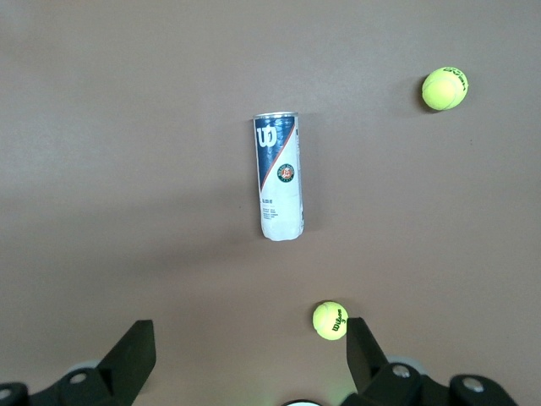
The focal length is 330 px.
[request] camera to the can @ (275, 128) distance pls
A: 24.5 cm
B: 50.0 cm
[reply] B
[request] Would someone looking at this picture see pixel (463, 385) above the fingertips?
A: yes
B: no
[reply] B
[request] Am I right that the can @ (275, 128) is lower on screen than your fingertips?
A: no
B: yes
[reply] A
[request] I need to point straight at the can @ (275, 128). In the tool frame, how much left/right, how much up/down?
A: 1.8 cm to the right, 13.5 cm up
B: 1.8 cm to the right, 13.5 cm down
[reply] A
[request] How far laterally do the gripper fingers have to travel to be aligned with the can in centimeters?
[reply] 1.8 cm to the right.
